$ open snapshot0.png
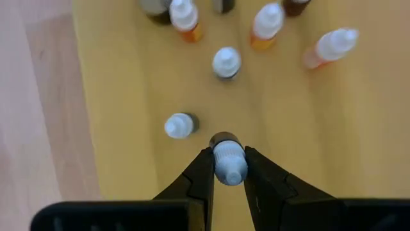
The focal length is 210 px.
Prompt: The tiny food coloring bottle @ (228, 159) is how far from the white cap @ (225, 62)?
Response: 6.8 cm

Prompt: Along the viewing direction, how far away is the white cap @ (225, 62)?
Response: 13.1 cm

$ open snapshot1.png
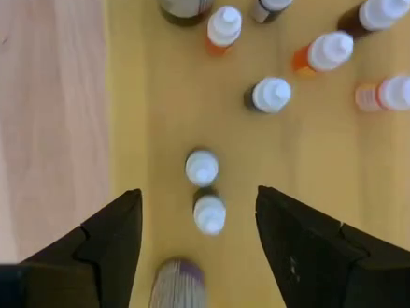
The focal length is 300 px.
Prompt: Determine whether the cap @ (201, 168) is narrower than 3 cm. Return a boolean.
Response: True

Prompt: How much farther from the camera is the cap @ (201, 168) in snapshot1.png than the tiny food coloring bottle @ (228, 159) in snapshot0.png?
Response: 6.9 cm

